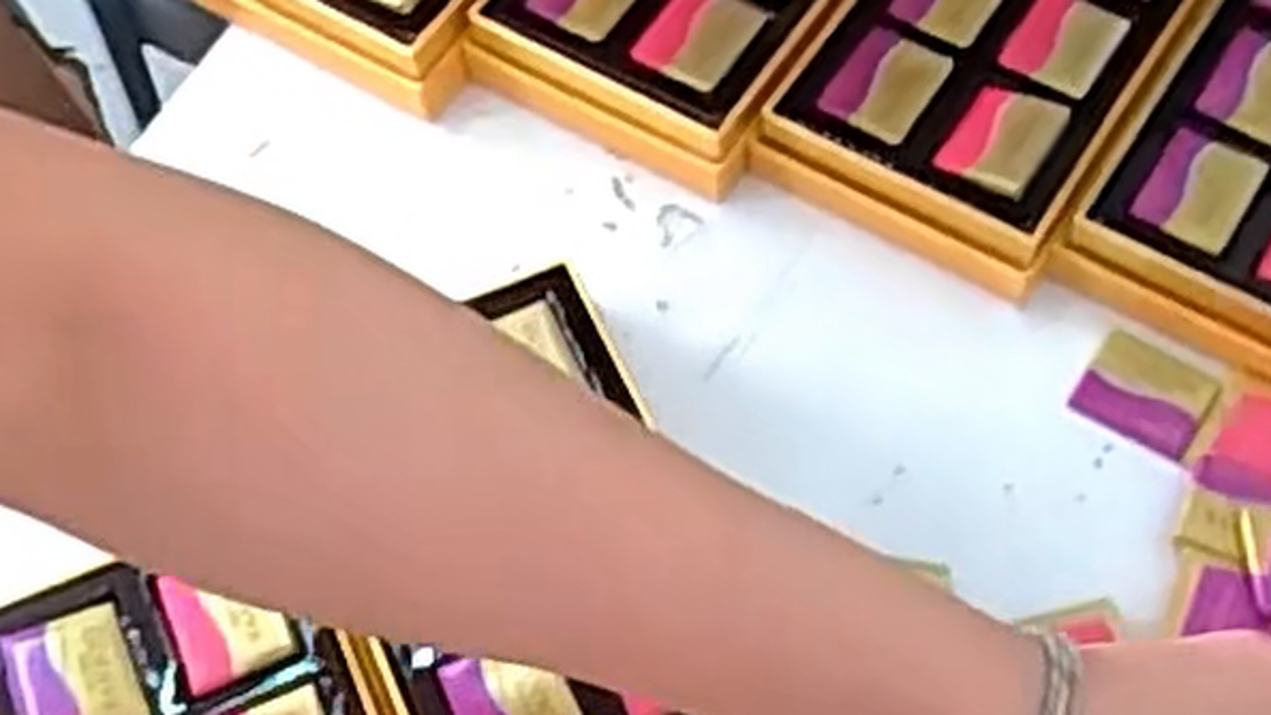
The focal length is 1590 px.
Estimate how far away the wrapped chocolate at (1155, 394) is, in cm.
50.2
